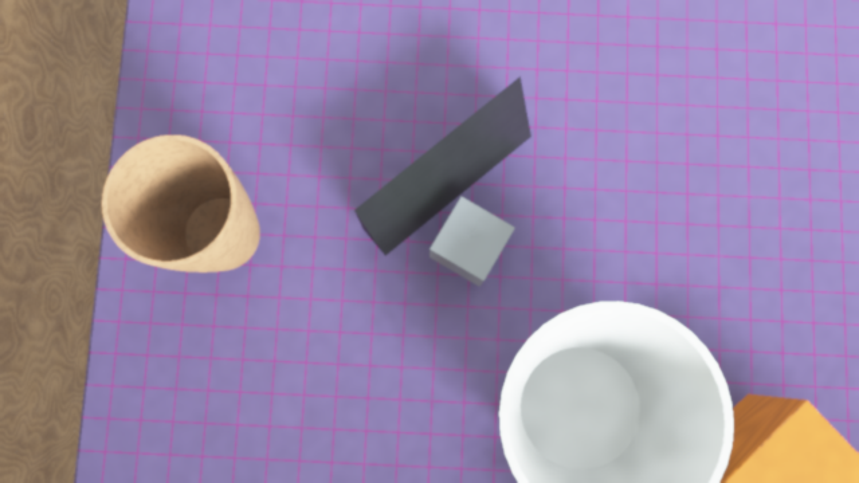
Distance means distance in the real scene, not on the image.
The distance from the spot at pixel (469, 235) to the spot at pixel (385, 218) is 4.0 cm.
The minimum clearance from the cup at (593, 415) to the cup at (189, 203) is 12.5 cm.
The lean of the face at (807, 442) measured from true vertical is 90 deg.
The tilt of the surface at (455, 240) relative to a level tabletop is 0 deg.
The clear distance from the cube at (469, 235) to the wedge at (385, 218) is 0.5 cm.
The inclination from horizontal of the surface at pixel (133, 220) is 86 deg.
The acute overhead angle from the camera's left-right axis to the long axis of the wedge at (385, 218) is 40 deg.
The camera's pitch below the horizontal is 81 deg.
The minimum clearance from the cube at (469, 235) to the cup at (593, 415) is 3.8 cm.
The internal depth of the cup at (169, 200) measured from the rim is 8.0 cm.
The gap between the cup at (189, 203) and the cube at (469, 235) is 8.2 cm.
